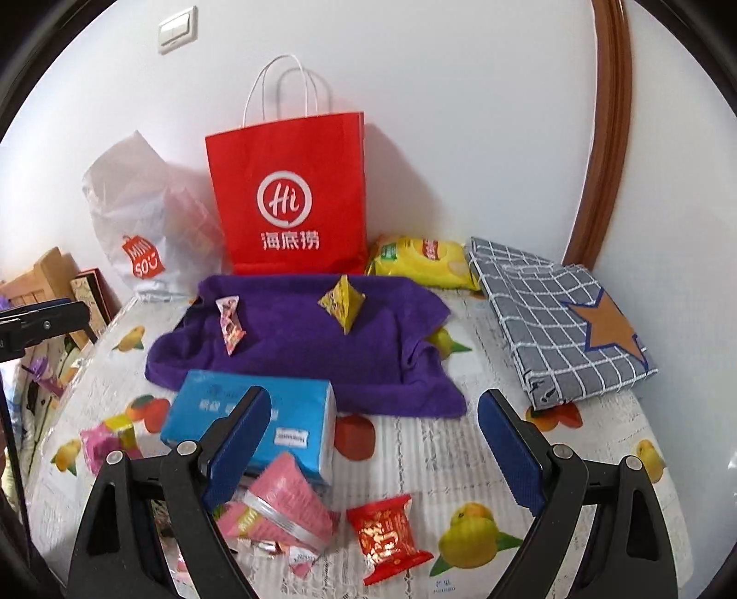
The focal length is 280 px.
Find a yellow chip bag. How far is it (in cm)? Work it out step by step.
Location: (341, 302)
Edges: (331, 289), (356, 317)
Apparent span = sqrt((356 - 331)^2 + (317 - 289)^2) = 38 px
Actual span: about 4.8 cm
Distance from the camera = focal length * actual span / apparent span = 280 * 4.8 / 38 = 35.4 cm
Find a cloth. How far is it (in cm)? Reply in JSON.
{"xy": [382, 367], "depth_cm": 31.7}
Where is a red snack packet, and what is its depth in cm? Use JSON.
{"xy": [382, 529], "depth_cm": 16.9}
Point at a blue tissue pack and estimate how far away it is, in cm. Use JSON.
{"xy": [300, 427], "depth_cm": 20.3}
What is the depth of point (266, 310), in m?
0.41
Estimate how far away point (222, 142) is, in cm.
30.0
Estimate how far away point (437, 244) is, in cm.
47.9
